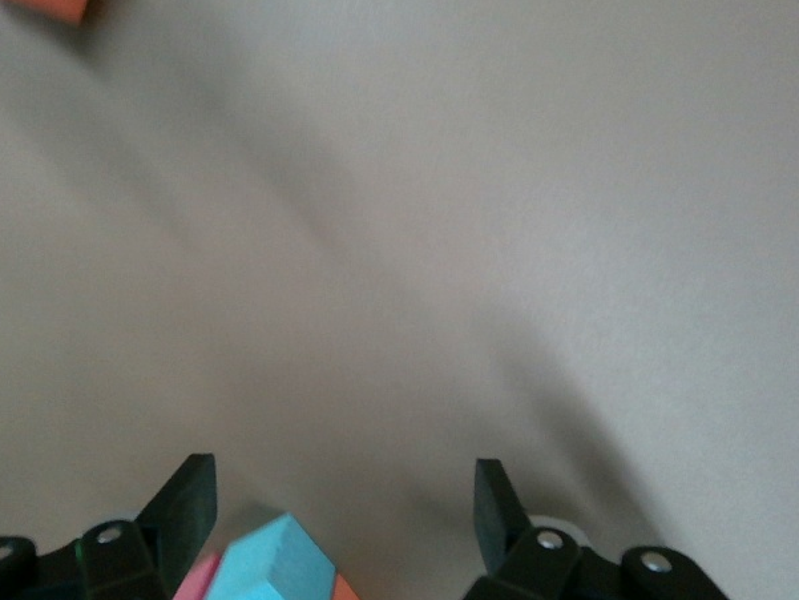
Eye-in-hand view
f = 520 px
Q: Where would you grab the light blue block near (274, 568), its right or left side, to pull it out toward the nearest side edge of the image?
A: left
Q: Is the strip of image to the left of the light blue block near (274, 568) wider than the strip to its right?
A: no
